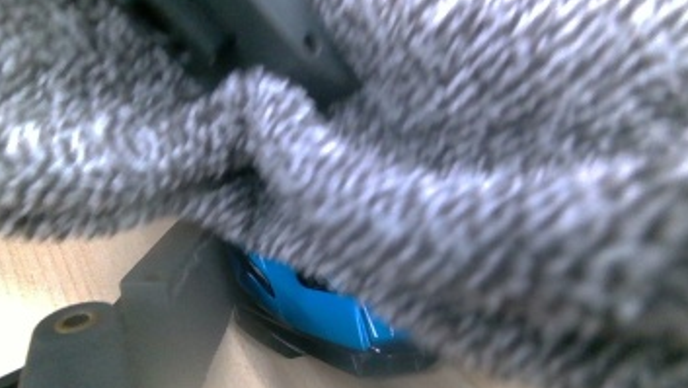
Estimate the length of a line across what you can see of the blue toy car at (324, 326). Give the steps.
Physical size ≈ 4.1 cm
Edge pixels: (240, 291), (422, 367)
Size in the image = √((422 - 240)² + (367 - 291)²) = 197 px
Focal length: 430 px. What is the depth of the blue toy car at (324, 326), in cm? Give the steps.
Depth = focal length × physical size / size in the image = 430 × 4.1 / 197 = 8.9 cm
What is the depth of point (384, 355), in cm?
8.2
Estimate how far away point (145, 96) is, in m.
0.064
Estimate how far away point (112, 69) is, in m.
0.063
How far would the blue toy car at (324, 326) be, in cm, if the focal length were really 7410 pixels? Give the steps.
Depth = focal length × physical size / size in the image = 7410 × 4.1 / 197 = 154.2 cm
